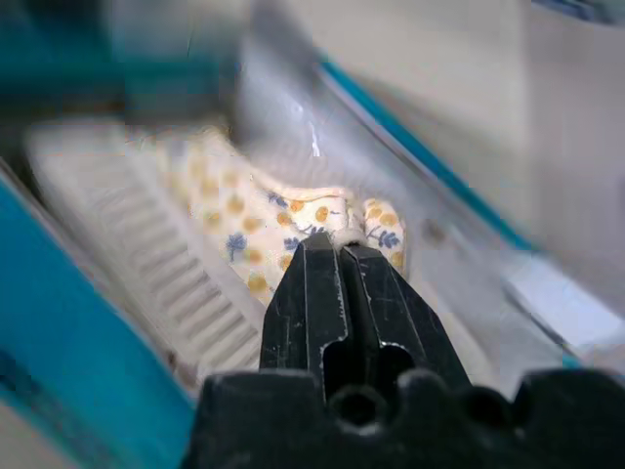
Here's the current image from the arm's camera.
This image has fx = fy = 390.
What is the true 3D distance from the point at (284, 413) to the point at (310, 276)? 27 mm
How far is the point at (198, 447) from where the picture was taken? 47 mm
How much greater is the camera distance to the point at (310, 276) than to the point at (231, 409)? 21 mm
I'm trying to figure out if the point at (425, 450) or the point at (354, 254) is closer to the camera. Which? the point at (425, 450)
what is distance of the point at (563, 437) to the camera 47 mm
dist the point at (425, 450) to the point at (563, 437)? 17 mm
